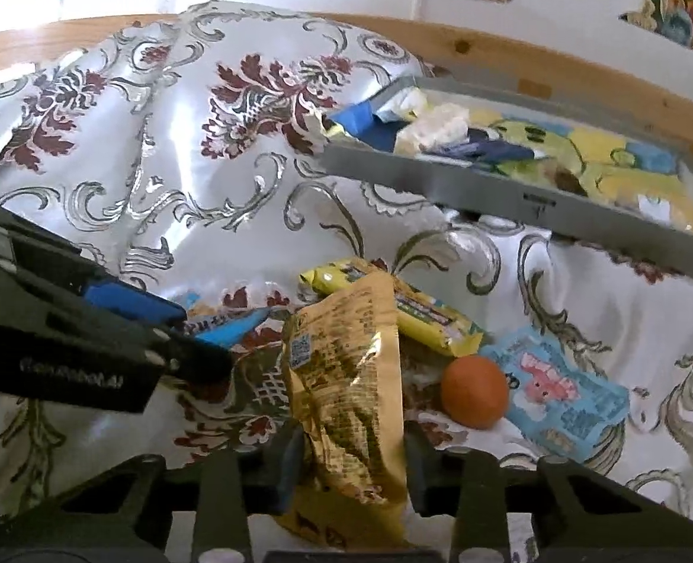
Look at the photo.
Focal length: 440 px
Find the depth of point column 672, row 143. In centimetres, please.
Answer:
39.9
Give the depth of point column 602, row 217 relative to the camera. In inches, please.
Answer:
10.4
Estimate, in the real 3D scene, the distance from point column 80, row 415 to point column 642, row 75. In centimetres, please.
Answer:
71.7
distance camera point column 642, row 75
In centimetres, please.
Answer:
47.6
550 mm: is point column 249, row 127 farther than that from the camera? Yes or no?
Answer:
No.
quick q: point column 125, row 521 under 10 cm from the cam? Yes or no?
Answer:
Yes.
